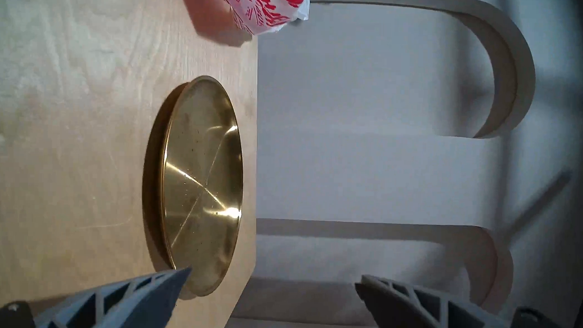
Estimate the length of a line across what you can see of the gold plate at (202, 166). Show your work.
Real size ≈ 22.1 cm
Edge pixels: (200, 76), (200, 296)
Size in the image = 296 - 76 = 220 px
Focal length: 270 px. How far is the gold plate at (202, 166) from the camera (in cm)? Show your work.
Distance from the camera = focal length × real size / size in the image = 270 × 22.1 / 220 = 27.1 cm
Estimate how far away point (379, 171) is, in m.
1.468
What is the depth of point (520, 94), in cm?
140.3
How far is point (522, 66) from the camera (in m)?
1.344
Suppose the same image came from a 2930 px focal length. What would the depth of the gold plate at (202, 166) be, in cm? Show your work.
Distance from the camera = focal length × real size / size in the image = 2930 × 22.1 / 220 = 294.3 cm
